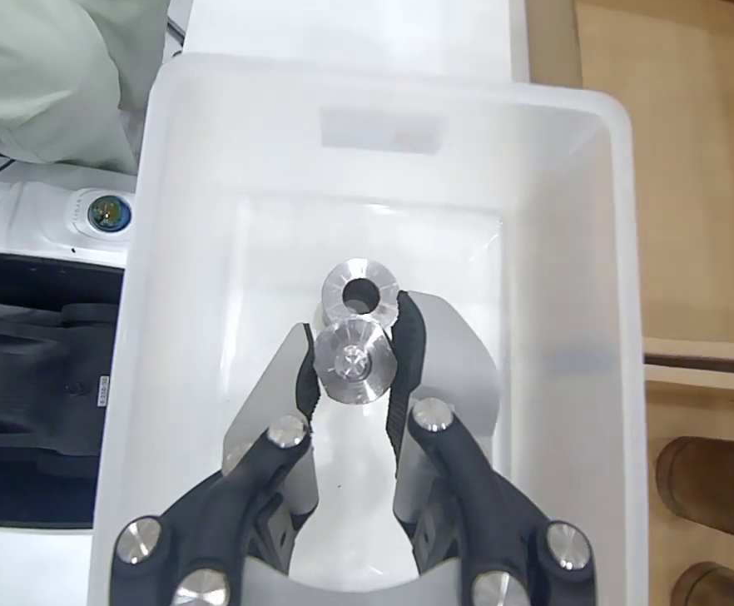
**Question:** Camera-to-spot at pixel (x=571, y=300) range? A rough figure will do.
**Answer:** The depth is 7 inches.

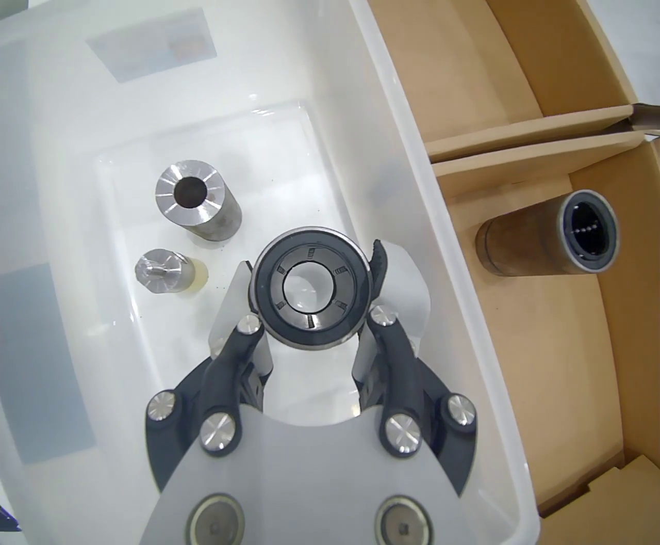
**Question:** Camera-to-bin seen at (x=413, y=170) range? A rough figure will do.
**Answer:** The depth is 4 inches.

